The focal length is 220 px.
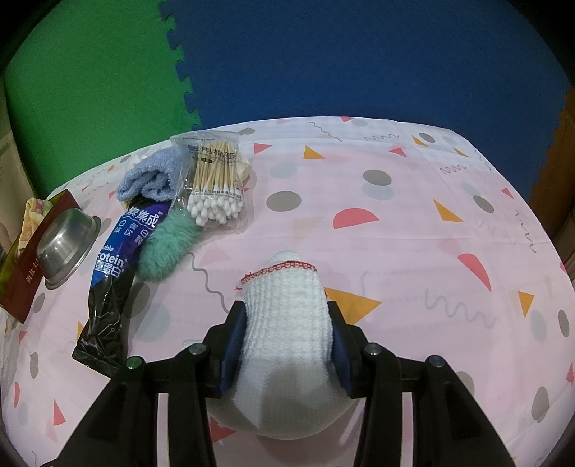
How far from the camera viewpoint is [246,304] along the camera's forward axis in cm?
10.7

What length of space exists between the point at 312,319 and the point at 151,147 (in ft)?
1.555

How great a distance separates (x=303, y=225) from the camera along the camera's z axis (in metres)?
0.174

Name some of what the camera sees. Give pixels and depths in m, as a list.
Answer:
- pink patterned tablecloth (395,234): 0.158 m
- blue fluffy cloth (151,176): 0.149 m
- dark blue packet (111,280): 0.112 m

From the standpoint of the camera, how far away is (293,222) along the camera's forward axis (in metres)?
0.177

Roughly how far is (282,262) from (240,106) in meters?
0.367

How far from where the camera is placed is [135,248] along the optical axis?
13.7 cm

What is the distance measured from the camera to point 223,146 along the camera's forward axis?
19.7 centimetres

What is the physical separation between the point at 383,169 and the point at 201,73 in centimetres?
36.2

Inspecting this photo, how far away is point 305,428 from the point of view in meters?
0.067

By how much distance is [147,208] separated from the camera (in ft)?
0.510

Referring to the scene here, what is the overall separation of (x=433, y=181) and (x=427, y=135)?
6.72 inches

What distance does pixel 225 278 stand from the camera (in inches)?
5.87

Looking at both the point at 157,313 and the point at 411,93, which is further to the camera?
the point at 411,93

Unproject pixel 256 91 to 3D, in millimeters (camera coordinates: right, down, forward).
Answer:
(-49, -282, 324)

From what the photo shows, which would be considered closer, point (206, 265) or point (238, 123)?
point (206, 265)

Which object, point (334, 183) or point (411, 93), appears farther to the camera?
point (411, 93)

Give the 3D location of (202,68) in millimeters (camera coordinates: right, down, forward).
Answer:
(-150, -330, 286)
